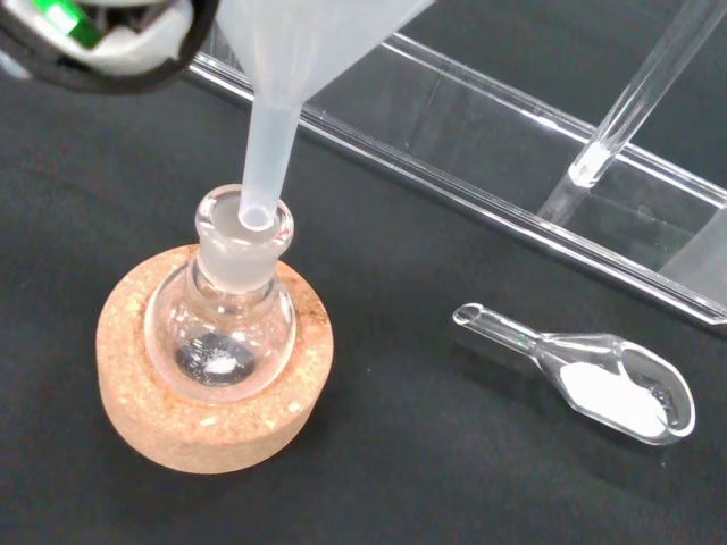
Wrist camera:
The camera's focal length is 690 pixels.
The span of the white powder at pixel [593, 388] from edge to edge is 1.8 cm.
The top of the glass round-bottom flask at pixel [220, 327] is 9.3 cm above the table.
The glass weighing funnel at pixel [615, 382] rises 2.7 cm from the table.
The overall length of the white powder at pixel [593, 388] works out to 4.8 cm.
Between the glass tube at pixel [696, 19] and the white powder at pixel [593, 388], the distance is 16.1 cm.
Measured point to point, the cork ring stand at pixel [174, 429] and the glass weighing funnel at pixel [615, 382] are 17.9 cm apart.
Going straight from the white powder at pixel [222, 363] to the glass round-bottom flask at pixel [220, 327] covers 1.4 cm.
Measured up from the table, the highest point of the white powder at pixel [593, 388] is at 1.6 cm.
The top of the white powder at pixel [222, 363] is 3.7 cm above the table.
